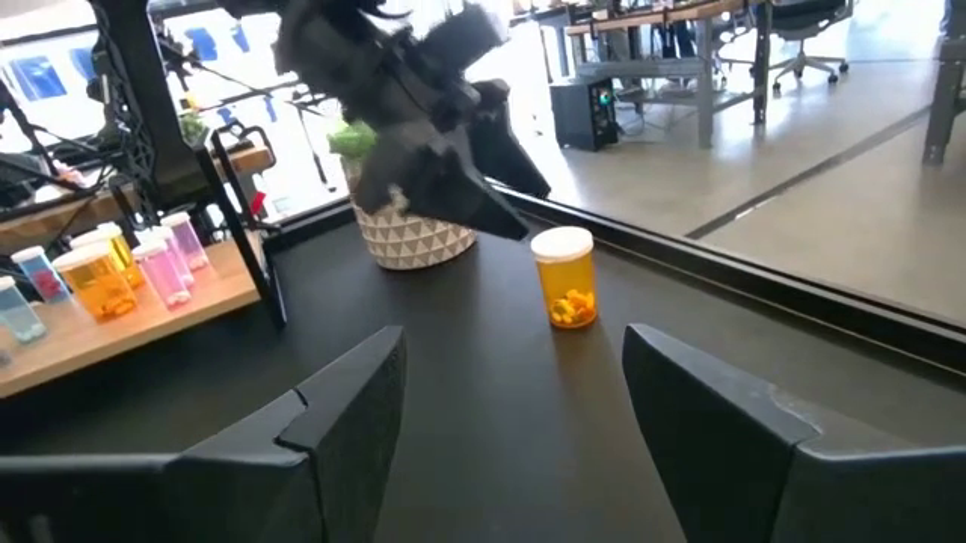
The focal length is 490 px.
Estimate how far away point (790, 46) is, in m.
3.636
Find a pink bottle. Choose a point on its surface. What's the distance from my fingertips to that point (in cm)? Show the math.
Where the fingertips would meet: pixel (527, 352), depth ≈ 10.9 cm
Pink bottle: pixel (153, 255), depth ≈ 44.7 cm
Ahead = object depth - fingertip depth = 44.7 - 10.9 = 33.8 cm
Right of the fingertips ≈ -31.1 cm
Down from the fingertips ≈ -3.1 cm
Distance = √(ahead² + right² + down²) = √(33.8² + (-31.1)² + (-3.1)²) = 46.0 cm
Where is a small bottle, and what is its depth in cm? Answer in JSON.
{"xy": [24, 323], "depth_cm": 46.0}
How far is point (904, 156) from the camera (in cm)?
225.8
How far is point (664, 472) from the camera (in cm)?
8.9
